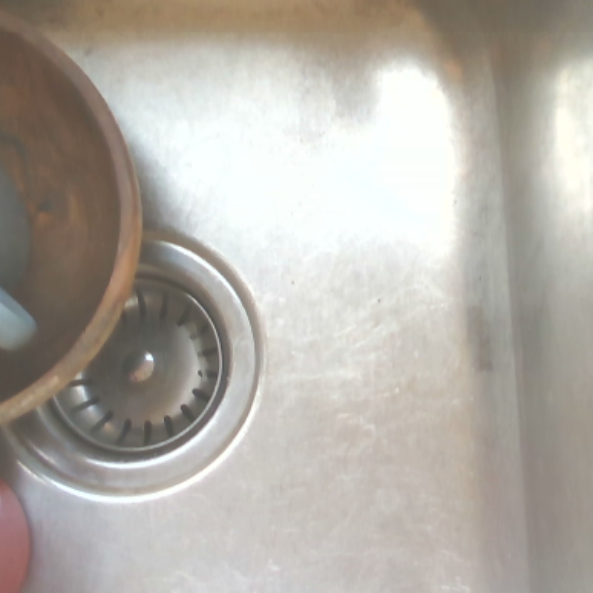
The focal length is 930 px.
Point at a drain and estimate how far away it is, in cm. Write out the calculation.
Position in the image: (149, 389)
Opposite edges: (104, 447), (202, 307)
Apparent span = sqrt((202 - 104)**2 + (447 - 307)**2) = 171 px
Physical span ~ 7.4 cm
Distance = focal length * physical span / apparent span = 930 * 7.4 / 171 = 40.2 cm
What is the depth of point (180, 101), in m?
0.411
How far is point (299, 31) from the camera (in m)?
0.413
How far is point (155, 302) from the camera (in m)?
0.410
